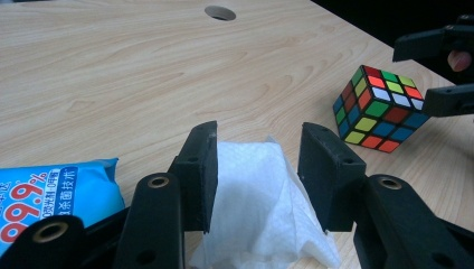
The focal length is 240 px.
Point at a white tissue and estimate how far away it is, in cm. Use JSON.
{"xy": [267, 215], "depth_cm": 10.4}
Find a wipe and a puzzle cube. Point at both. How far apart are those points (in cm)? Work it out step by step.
Wipe: pixel (73, 188), depth ≈ 9.8 cm
Puzzle cube: pixel (377, 105), depth ≈ 20.7 cm
Difference in the image plane ≈ 19.3 cm
Depth difference = 20.7 - 9.8 = 10.9 cm
Distance = √(difference in the image plane² + depth difference²) = √(19.3² + 10.9²) = 22.2 cm
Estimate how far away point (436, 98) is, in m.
0.181
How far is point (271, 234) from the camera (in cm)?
10.2
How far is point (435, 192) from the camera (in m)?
0.226
